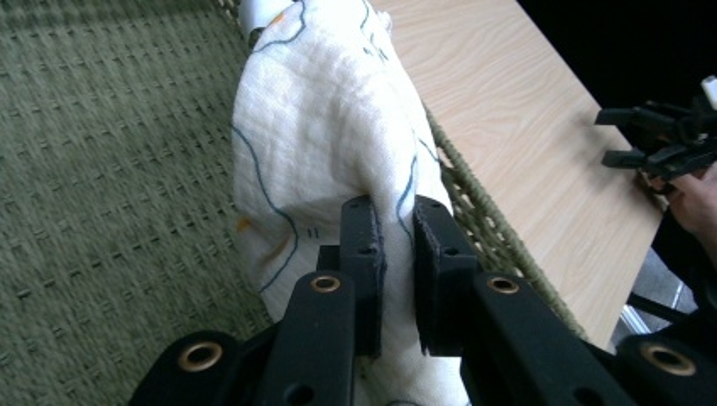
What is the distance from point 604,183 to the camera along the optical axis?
0.48 m

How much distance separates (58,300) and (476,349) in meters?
0.21

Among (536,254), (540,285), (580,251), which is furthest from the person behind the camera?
(580,251)

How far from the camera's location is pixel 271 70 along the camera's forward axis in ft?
0.39

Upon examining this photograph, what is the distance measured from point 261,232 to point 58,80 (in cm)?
19.4

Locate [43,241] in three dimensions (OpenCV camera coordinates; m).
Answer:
(-0.168, 0.020, 0.194)

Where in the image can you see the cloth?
(328, 127)

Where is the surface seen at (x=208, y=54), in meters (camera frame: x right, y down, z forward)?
(-0.116, -0.115, 0.282)

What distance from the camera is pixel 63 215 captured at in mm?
202

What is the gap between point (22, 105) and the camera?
21.4 cm

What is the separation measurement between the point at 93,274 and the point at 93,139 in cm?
8.4

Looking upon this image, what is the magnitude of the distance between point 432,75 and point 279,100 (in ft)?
1.07

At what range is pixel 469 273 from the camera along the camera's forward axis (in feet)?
0.25

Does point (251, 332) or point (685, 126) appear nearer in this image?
point (251, 332)

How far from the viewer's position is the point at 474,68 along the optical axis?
1.487 ft

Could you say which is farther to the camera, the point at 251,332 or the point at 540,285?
the point at 251,332

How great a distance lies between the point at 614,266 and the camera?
1.388 feet

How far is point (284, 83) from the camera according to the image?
11.7 cm
